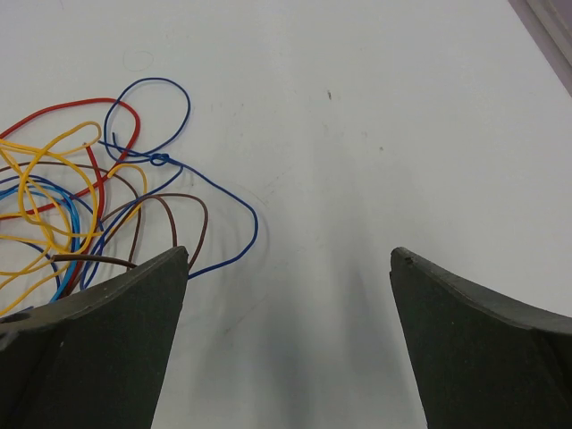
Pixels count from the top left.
Compute the depth of the point at (431,37) in camera coordinates. Report lengths in m.
Answer:
about 0.297 meters
How far is the point at (242,392) from the point at (329,294)? Report lengths in m.
Answer:
about 0.070 meters
Is the point at (242,392) out past 0.08 meters from the camera? Answer yes or no.
Answer:
yes
Let me know the depth of the point at (329,294). Report lengths in m.
Answer:
about 0.202 meters
What's the distance to the point at (283,207) from the camera position? Report lengths in m.
Answer:
about 0.230 meters
